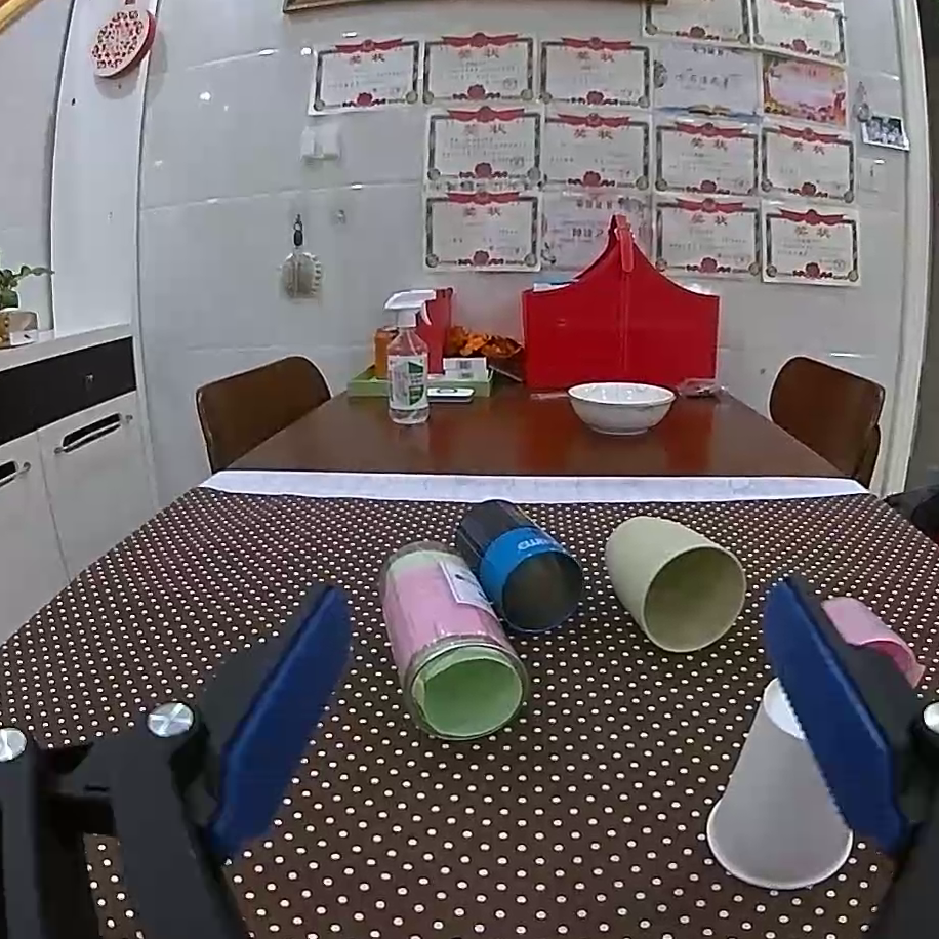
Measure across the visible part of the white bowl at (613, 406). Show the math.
Physical span ≈ 14.6 cm
Opposite edges: (573, 408), (668, 408)
Apparent span = 668 − 573 = 95 px
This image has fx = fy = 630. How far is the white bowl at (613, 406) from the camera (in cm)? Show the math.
Depth = focal length × physical span ÷ apparent span = 630 × 14.6 ÷ 95 = 96.8 cm
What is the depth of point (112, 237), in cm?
135.9
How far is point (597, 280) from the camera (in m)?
1.264
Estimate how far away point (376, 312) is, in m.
1.468
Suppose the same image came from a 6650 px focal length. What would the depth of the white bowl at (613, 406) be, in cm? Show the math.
Depth = focal length × physical span ÷ apparent span = 6650 × 14.6 ÷ 95 = 1022.0 cm
